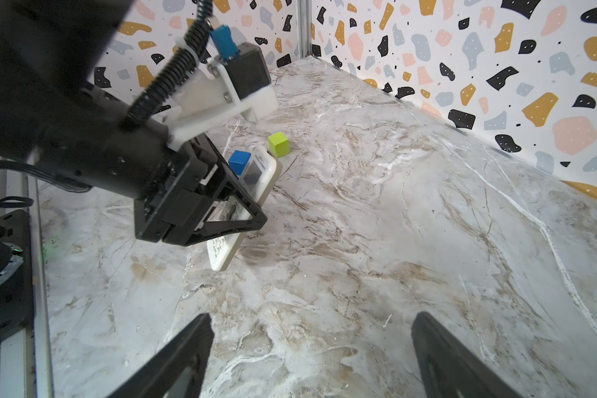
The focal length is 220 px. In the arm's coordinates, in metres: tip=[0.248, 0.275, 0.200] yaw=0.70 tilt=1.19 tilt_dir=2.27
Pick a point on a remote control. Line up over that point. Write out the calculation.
Remote control: pixel (223, 255)
Going straight down, the gripper lands at: (312, 373)
Gap right in the image ≈ -0.091 m
Gap up in the image ≈ 0.087 m
Image right, in the arm's axes = (cos(yaw), sin(yaw)) = (cos(0.70), sin(0.70)) = (0.765, 0.644)
Image up, in the arm's axes = (-sin(yaw), cos(yaw)) = (-0.644, 0.765)
Move = gap right × image right + gap up × image up = -0.091 × (0.765, 0.644) + 0.087 × (-0.644, 0.765) = (-0.126, 0.008) m
Goal = tip + move = (0.248, 0.275) + (-0.126, 0.008) = (0.122, 0.283) m
Length of the move = √((-0.126)² + 0.008²) = 0.126 m
Lined up to begin with (within 0.02 m)? 0.126 ≥ 0.02, so no
